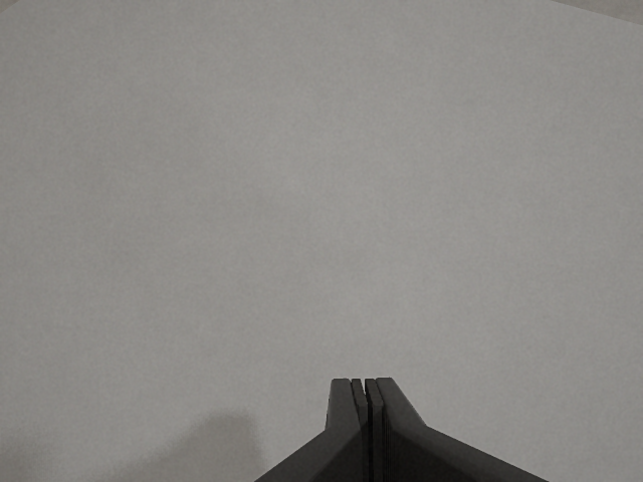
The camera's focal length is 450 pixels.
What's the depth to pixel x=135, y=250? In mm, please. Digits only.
226
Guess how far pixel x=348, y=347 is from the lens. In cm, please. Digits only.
18.3
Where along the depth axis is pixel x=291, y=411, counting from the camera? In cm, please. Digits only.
17.5
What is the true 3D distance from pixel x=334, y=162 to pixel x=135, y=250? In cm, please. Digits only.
11.0
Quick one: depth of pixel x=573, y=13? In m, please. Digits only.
0.252
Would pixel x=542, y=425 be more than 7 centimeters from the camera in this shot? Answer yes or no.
Yes.
